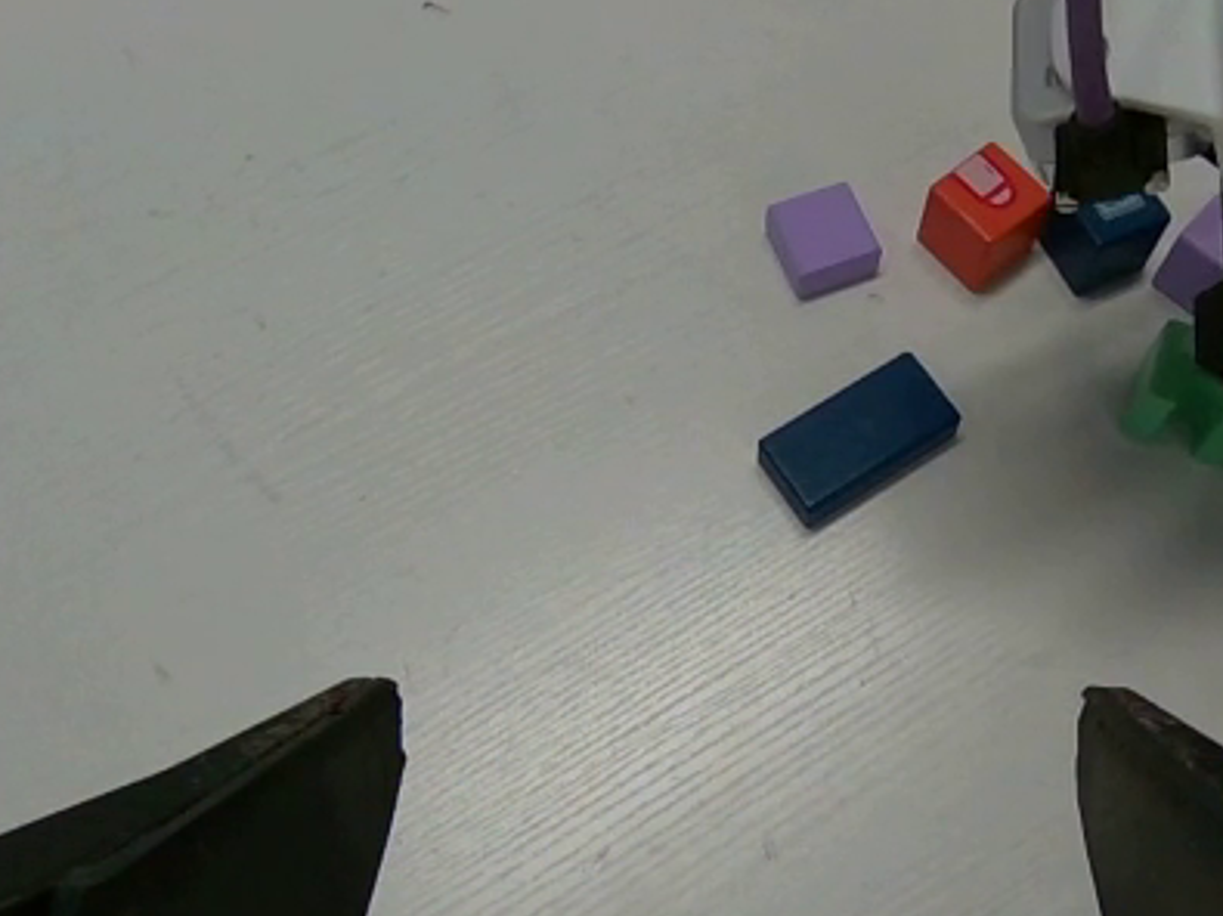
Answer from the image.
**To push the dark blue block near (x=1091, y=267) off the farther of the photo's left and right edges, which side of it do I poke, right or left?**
right

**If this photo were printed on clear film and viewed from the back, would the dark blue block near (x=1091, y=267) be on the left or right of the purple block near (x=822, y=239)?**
left

